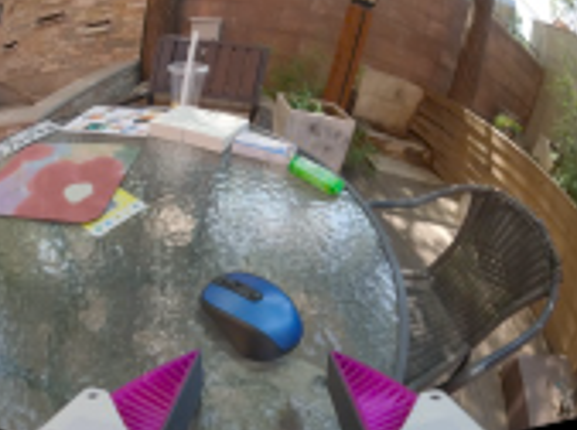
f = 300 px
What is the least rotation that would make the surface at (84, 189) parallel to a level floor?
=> 0 degrees
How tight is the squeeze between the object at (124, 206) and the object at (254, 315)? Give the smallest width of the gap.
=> 14 cm
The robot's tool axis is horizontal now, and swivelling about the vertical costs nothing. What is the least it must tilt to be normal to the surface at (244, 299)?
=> 75 degrees
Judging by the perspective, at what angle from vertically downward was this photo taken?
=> 56 degrees
